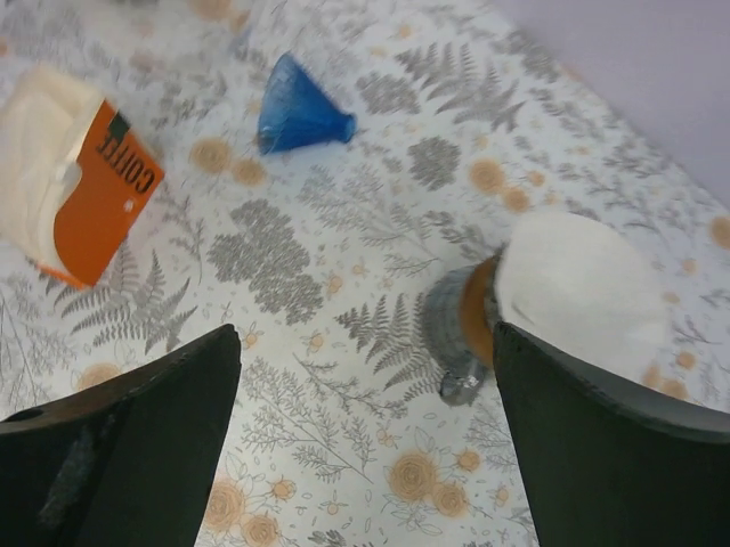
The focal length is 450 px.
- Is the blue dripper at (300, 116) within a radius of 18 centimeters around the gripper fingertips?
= no
